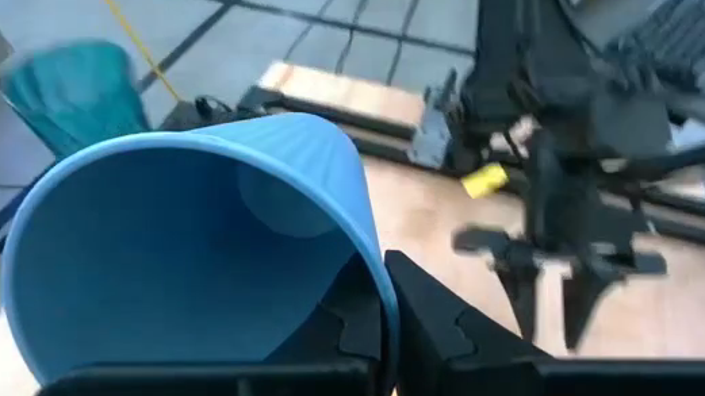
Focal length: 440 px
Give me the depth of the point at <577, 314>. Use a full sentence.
The estimated depth of the point at <577, 314> from the camera is 0.405 meters.
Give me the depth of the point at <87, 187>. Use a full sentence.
The estimated depth of the point at <87, 187> from the camera is 0.100 meters.
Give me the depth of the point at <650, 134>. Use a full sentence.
The estimated depth of the point at <650, 134> from the camera is 0.337 meters.
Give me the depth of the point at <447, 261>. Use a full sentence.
The estimated depth of the point at <447, 261> from the camera is 0.577 meters.
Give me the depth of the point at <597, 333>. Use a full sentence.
The estimated depth of the point at <597, 333> from the camera is 0.522 meters.
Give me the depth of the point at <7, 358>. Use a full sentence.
The estimated depth of the point at <7, 358> from the camera is 0.332 meters.
